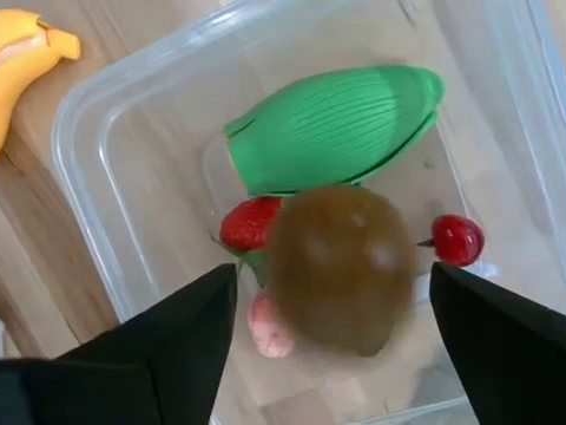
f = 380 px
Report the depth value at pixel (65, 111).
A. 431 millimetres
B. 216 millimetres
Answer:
B. 216 millimetres
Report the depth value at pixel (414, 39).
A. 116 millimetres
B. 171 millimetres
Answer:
B. 171 millimetres
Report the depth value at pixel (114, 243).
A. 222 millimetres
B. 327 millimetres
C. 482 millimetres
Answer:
A. 222 millimetres
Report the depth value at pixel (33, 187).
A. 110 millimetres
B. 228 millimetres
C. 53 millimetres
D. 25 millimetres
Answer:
B. 228 millimetres
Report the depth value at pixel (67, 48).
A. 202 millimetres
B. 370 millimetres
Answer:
A. 202 millimetres
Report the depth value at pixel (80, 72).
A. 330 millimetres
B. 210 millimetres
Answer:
B. 210 millimetres
